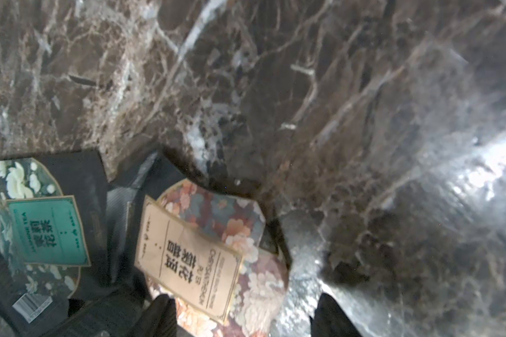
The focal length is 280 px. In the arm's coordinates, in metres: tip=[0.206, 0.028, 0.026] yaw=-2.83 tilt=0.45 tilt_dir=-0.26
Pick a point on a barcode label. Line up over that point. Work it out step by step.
Barcode label: pixel (33, 303)
Going straight down, the gripper lands at: (246, 294)
Offset right in the image ≈ -0.151 m
Offset up in the image ≈ -0.063 m
Image right, in the arm's axes = (cos(yaw), sin(yaw)) = (cos(-2.83), sin(-2.83)) = (-0.952, -0.307)
Image up, in the arm's axes = (-sin(yaw), cos(yaw)) = (0.307, -0.952)
Move = offset right · image right + offset up · image up = -0.151 · (-0.952, -0.307) + (-0.063) · (0.307, -0.952) = (0.124, 0.106) m
Target = tip + move = (0.206, 0.028) + (0.124, 0.106) = (0.330, 0.134) m
Length of the move = √(0.124² + 0.106²) = 0.163 m
Lined up before moving (within 0.02 m)? 0.163 ≥ 0.02, so no
